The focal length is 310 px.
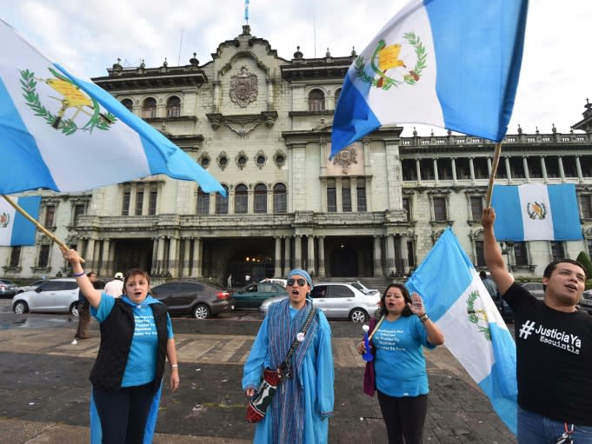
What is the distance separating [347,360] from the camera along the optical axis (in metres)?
6.71

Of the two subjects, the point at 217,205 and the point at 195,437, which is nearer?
the point at 195,437

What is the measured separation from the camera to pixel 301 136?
27.7 metres

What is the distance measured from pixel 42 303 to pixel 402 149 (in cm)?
3025

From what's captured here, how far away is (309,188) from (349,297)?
16.0 m

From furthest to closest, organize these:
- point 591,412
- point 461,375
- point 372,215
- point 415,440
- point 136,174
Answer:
point 372,215 → point 461,375 → point 136,174 → point 415,440 → point 591,412

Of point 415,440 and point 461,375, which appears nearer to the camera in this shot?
point 415,440

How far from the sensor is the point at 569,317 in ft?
6.77

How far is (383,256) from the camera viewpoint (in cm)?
2525

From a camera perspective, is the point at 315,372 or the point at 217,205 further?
the point at 217,205

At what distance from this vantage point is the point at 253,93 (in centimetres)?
2945

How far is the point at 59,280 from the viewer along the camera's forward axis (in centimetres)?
1324

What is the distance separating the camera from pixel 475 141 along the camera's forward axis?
102 feet

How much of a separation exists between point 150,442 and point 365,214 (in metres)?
24.1

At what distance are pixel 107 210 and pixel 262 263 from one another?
14.6 metres

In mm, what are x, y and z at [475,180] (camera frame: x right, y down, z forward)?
(17548, -4099, 30957)

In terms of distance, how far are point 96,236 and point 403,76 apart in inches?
1168

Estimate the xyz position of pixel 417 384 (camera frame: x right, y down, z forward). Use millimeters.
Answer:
(1065, 1423, 2760)

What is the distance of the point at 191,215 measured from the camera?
2670cm

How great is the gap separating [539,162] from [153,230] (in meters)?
37.1

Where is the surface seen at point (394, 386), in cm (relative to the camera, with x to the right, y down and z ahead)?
(87, 146, 279)

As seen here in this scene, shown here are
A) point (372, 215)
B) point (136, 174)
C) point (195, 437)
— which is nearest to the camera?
point (195, 437)

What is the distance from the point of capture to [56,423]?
3.72 metres
